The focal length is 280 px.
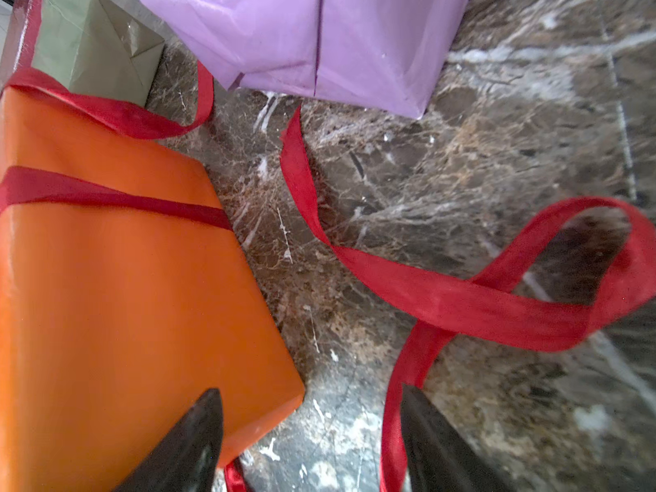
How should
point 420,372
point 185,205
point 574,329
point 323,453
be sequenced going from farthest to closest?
point 185,205 > point 323,453 > point 420,372 > point 574,329

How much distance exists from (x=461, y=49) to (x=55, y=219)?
0.602 feet

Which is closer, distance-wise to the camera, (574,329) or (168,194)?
(574,329)

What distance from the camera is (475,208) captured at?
11.6cm

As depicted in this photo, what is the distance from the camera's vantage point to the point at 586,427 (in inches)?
3.71

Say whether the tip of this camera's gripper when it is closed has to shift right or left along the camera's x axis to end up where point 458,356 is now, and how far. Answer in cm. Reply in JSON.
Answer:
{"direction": "right", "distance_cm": 5.7}

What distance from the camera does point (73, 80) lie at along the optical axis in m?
0.225

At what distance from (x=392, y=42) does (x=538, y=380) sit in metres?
0.120

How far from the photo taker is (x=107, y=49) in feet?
0.764

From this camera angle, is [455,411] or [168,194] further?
[168,194]

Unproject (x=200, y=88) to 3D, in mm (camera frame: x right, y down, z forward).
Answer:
(-109, -126, 228)

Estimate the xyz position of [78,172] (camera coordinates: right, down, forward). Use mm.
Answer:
(-117, -32, 121)

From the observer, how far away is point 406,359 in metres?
0.119

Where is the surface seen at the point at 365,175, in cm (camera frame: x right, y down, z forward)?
(1.9, -3.4, 14.3)

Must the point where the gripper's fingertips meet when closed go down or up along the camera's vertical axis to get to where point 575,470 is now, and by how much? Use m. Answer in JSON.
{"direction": "down", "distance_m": 0.017}

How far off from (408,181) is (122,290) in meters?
0.131

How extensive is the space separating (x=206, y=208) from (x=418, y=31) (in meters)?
0.143

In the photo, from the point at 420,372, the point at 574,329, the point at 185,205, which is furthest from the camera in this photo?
the point at 185,205

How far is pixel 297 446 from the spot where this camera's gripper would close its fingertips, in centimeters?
6.9

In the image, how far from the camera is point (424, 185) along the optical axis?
0.127 m

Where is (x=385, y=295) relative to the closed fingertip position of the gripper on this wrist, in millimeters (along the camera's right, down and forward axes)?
(30, -30, 24)

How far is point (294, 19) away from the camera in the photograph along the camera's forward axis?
91 mm

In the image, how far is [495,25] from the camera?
12.1 cm

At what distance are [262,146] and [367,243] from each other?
0.327 ft

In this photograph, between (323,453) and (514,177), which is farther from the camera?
(323,453)

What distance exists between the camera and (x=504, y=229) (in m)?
0.111

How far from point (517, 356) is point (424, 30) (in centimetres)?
11.7
